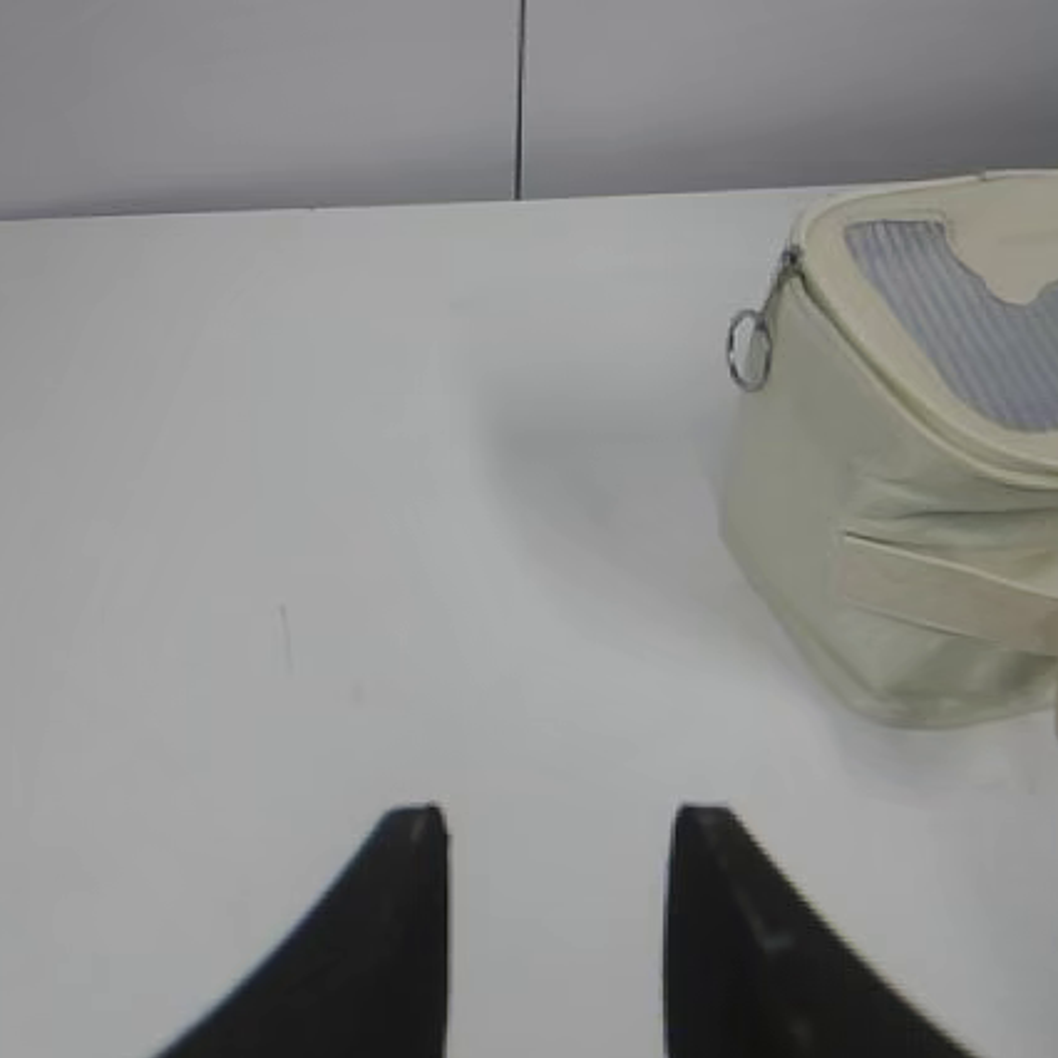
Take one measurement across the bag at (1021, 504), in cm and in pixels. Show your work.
Real size ≈ 18.9 cm
Edge pixels: (1021, 175), (1021, 714)
Size in the image = 714 - 175 = 539 px
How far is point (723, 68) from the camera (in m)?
0.69
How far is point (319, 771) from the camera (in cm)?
41.9
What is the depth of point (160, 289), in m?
0.62
